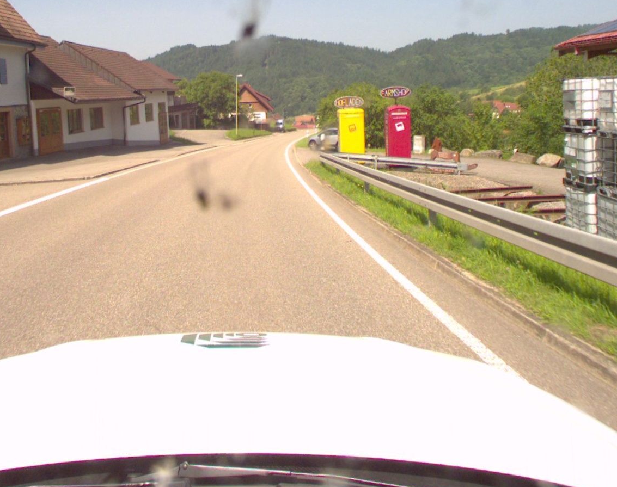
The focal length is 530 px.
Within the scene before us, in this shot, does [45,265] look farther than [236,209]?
No

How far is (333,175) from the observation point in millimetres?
16103

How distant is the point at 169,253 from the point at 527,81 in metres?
47.3

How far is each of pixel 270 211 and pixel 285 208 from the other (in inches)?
21.8

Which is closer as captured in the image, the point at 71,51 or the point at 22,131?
the point at 22,131

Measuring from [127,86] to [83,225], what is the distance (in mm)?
30633

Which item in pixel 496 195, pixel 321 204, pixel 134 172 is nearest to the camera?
pixel 321 204

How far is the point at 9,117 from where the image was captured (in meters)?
23.6

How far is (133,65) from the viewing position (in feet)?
147

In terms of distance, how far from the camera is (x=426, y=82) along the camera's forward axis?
4214 centimetres

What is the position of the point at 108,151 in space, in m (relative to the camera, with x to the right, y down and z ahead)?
(-12.79, -5.50, 31.45)

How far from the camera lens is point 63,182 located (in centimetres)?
1542

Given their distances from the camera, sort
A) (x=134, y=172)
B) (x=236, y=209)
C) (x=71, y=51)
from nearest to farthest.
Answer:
1. (x=236, y=209)
2. (x=134, y=172)
3. (x=71, y=51)

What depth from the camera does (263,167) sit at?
2158 centimetres

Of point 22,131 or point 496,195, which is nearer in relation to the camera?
point 496,195

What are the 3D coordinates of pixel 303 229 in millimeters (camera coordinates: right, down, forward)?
(-161, -225, 8499)

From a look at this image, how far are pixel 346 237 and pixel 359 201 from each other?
9.21 ft

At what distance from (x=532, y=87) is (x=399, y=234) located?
4394 cm

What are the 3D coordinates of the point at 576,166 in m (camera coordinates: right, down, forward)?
(5.53, -1.70, 12.28)

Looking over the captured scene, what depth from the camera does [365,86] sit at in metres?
53.2

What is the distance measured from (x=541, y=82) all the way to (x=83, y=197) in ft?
142

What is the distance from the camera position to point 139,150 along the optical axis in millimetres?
34413

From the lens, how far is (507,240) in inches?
218
